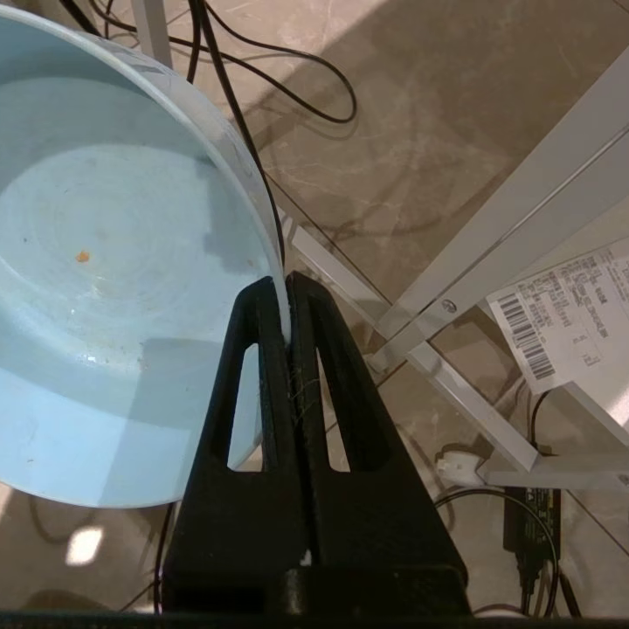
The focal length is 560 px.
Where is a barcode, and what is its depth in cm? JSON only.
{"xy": [524, 337], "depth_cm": 41.7}
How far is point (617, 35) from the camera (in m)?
0.852
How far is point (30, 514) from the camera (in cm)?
66.0
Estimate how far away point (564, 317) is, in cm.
41.9
